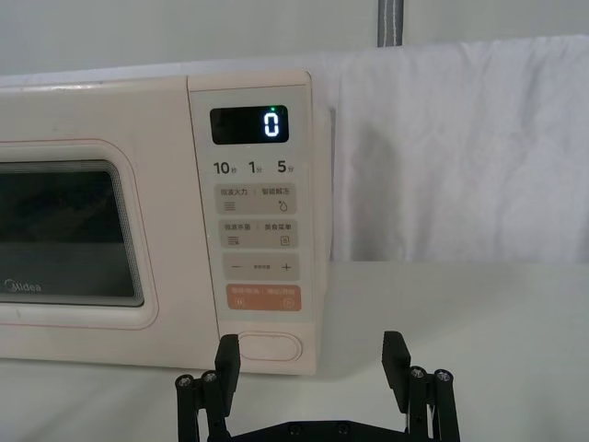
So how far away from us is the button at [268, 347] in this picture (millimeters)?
297 mm.
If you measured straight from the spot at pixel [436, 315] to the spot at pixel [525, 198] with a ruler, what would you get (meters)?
0.299 m.
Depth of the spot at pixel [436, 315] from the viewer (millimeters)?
403 mm.
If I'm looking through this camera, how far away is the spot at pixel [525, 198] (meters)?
0.566 m.
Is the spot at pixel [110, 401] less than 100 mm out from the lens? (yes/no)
No.
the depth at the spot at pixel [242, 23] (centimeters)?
70.5 cm.
